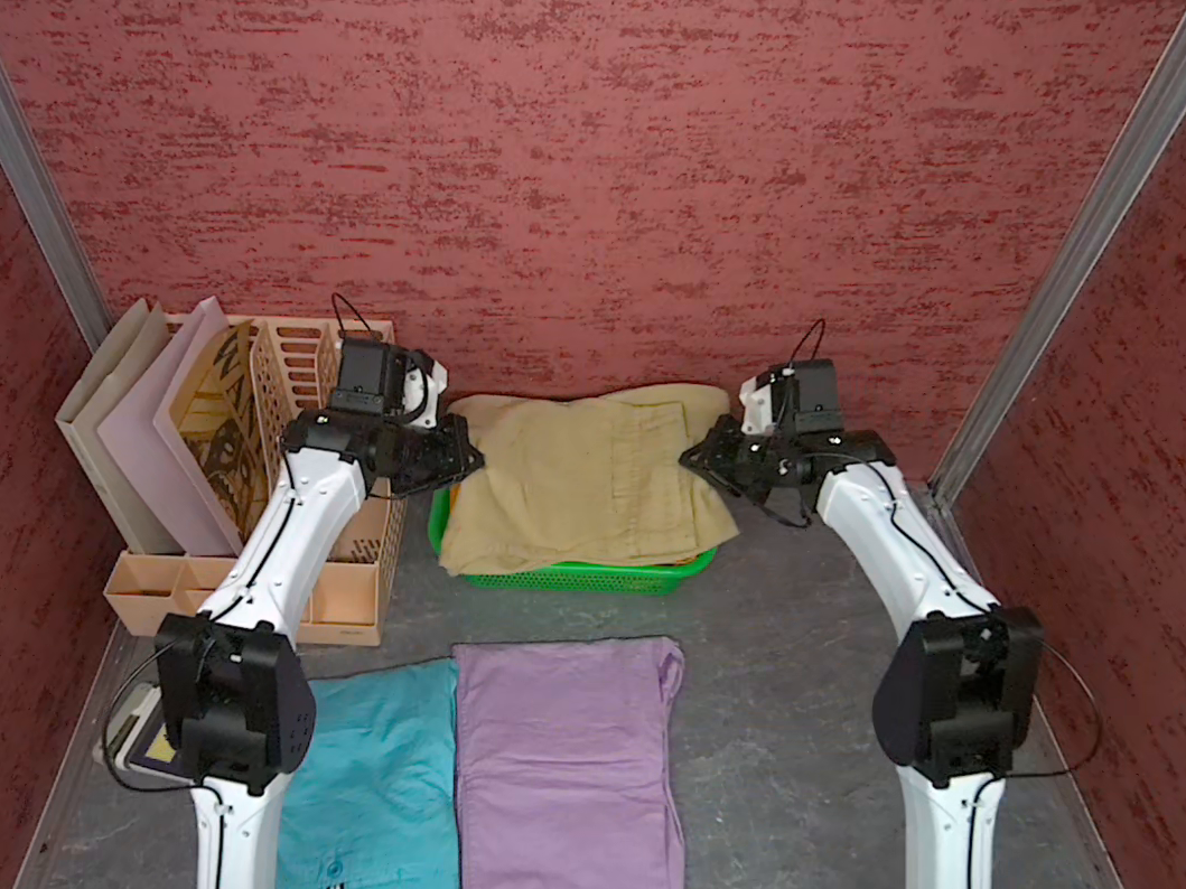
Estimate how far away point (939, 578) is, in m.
0.616
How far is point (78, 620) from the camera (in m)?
1.029
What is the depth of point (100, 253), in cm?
97.9
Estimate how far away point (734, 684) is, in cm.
102.1
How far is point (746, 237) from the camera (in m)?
0.958
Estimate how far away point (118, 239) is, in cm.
96.3
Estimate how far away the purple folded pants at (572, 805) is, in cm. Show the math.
Edges: (458, 805), (687, 805)
True span ≈ 25.4 cm
Span in pixels = 687 - 458 = 229 px
Focal length ≈ 810 px
Distance = focal length × true span / span in pixels = 810 × 25.4 / 229 = 89.8 cm
